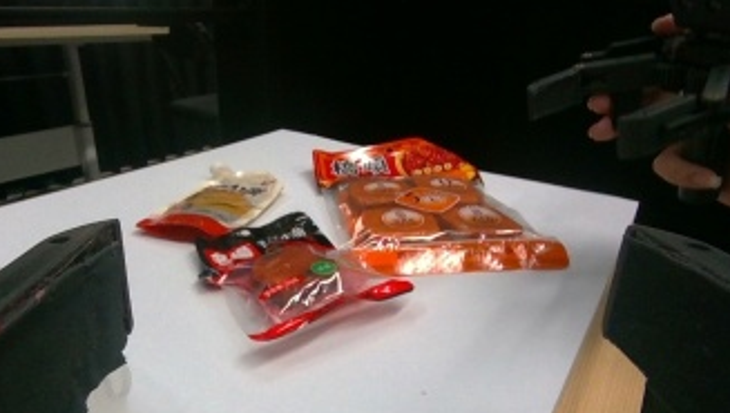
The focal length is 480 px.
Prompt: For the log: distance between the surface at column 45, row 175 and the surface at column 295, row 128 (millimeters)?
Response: 945 millimeters

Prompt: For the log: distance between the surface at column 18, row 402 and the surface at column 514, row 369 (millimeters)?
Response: 268 millimeters

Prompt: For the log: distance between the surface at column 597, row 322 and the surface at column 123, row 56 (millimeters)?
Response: 2371 millimeters

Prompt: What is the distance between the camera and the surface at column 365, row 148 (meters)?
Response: 0.586 meters

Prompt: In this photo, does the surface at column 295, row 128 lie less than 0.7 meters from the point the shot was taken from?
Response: No

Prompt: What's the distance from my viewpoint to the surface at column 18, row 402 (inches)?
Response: 2.2 inches

